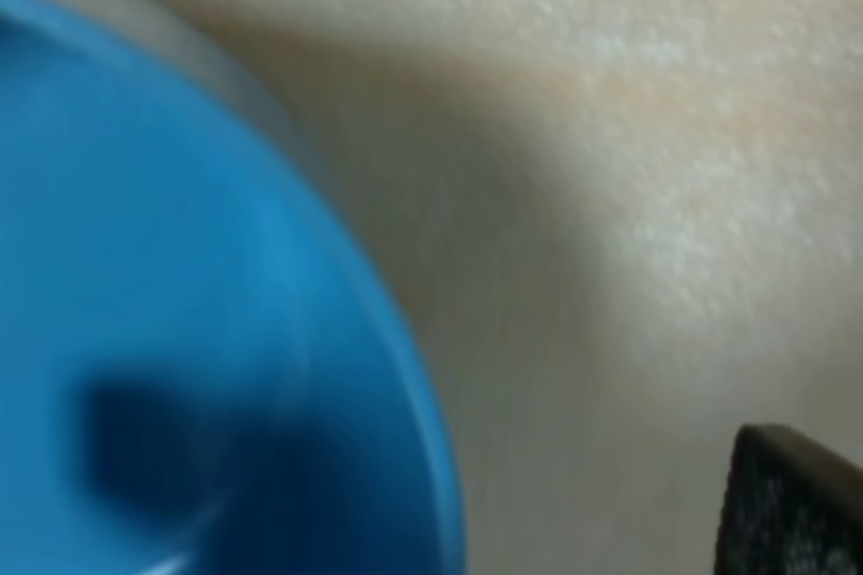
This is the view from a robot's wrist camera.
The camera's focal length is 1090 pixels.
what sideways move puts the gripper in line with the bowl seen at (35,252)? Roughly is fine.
0.04 m to the left
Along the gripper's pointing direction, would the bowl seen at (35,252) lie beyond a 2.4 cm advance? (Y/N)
Y
